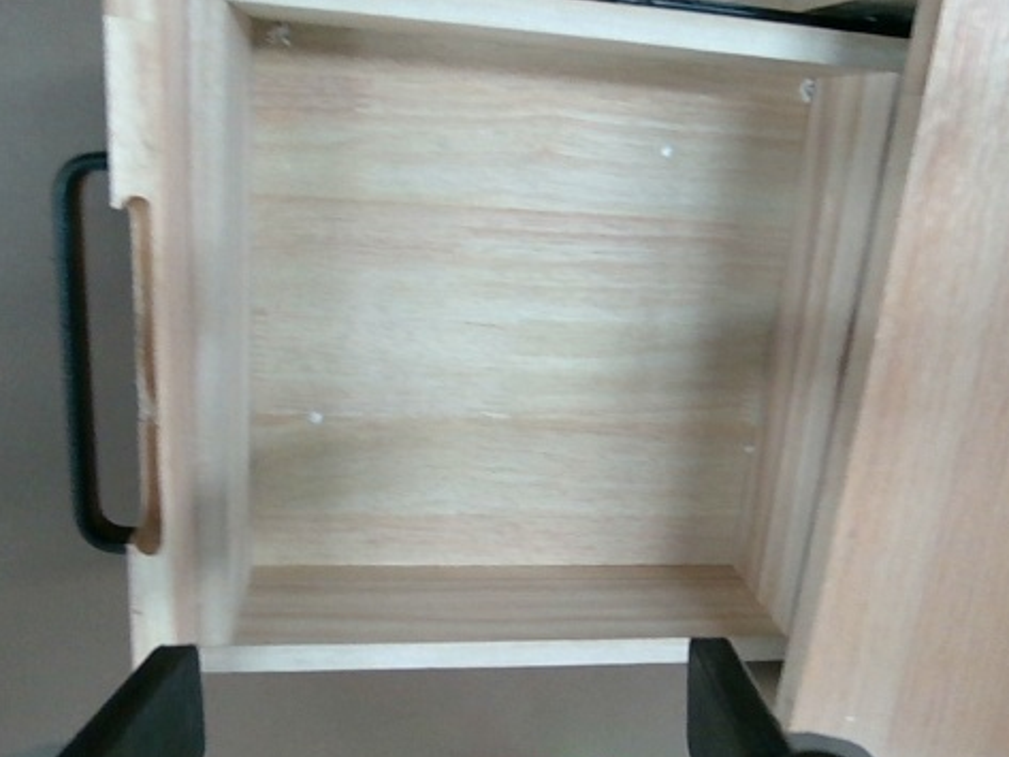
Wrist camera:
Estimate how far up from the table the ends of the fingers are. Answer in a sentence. I'd estimate 45.7cm.
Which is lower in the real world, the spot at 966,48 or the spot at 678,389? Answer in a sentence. It's the spot at 678,389.
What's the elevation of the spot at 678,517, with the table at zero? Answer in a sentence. Its height is 21.1cm.
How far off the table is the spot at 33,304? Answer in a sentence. Its height is 0.0cm.
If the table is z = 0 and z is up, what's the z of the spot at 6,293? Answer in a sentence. It's 0.0cm up.
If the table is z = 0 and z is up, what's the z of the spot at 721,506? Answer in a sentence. Its height is 21.1cm.
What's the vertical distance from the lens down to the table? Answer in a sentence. The camera is at 59.9cm.
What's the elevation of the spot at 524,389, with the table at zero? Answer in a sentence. Its height is 21.1cm.
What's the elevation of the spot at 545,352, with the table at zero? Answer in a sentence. Its height is 21.2cm.
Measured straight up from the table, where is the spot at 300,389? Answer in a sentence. Its height is 21.3cm.
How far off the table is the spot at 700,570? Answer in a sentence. Its height is 21.7cm.
